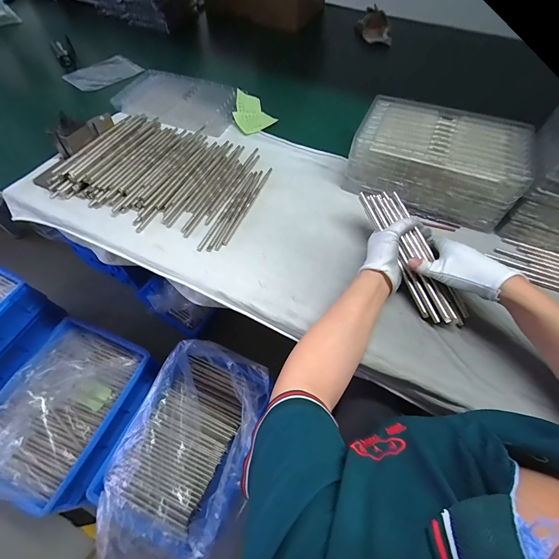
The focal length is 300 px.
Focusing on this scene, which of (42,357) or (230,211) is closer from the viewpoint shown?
(230,211)

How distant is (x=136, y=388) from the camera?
0.870 meters

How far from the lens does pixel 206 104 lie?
28.44 inches

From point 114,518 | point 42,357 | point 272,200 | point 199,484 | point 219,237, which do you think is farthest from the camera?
point 42,357

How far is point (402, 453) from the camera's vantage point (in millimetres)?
248

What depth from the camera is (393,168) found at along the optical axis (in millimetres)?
527

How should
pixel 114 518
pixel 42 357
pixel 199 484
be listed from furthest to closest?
pixel 42 357, pixel 199 484, pixel 114 518

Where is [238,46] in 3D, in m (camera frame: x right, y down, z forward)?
(-0.147, -0.842, 1.099)

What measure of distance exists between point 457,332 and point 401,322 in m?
0.074

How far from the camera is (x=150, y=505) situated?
67.6 cm

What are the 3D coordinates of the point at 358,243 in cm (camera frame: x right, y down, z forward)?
(13.6, -6.2, 52.1)

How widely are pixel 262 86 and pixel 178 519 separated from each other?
1.372 metres

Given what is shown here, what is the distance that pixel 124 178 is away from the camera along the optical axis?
0.564 meters

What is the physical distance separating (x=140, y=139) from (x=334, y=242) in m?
0.455

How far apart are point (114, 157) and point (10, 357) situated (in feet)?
2.515

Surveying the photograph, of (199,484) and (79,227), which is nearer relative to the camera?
(79,227)

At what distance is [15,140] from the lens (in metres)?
1.197

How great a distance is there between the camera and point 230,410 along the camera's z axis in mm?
819

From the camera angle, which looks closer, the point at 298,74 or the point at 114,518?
the point at 114,518

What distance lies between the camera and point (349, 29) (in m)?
1.101

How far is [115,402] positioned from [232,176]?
659 mm

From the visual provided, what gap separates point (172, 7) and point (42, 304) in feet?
3.421

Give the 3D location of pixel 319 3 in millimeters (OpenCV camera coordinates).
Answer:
(144, -993, 1091)
